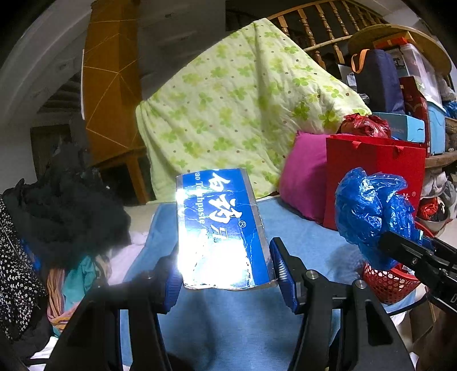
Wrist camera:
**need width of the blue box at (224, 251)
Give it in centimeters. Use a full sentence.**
The span of the blue box at (224, 251) from edge to edge is 5.3 centimeters.

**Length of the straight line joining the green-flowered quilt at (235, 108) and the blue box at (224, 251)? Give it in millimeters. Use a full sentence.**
The distance of the green-flowered quilt at (235, 108) from the blue box at (224, 251) is about 1179 millimeters.

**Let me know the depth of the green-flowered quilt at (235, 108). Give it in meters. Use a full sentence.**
Measured from the camera, the green-flowered quilt at (235, 108) is 1.094 meters away.

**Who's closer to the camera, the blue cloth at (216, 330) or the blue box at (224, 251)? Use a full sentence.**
Between the blue cloth at (216, 330) and the blue box at (224, 251), the lens is nearest to the blue box.

